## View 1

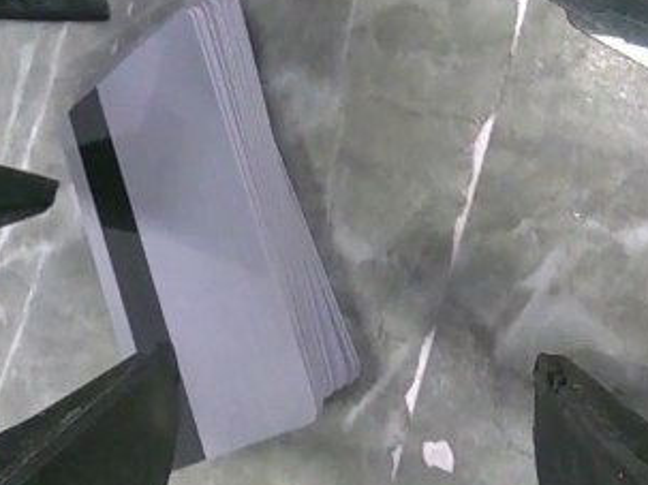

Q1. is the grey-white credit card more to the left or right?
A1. left

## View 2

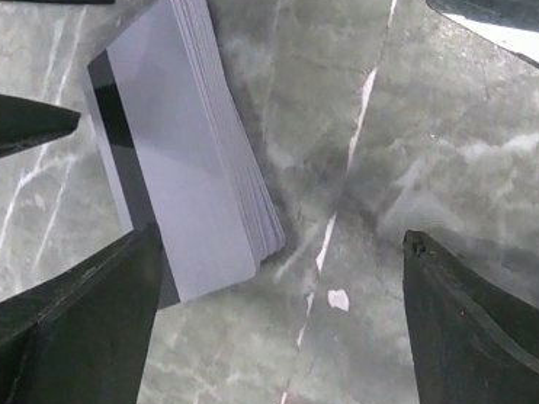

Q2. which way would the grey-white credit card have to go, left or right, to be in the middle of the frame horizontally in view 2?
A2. right

